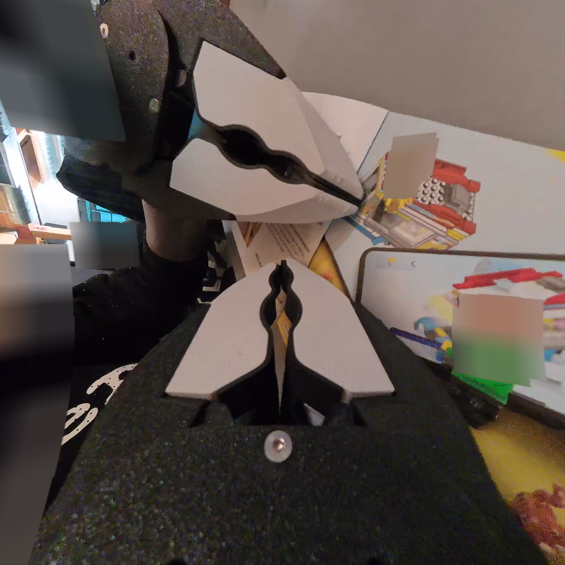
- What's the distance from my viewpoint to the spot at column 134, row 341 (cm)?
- about 30.5 centimetres
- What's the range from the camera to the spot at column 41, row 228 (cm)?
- about 426.1 centimetres
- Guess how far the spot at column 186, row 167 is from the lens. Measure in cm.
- about 11.6 centimetres
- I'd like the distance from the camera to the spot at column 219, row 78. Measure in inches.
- about 4.0 inches
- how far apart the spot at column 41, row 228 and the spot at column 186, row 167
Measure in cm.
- about 603.1 centimetres
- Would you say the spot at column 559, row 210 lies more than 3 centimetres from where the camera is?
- yes
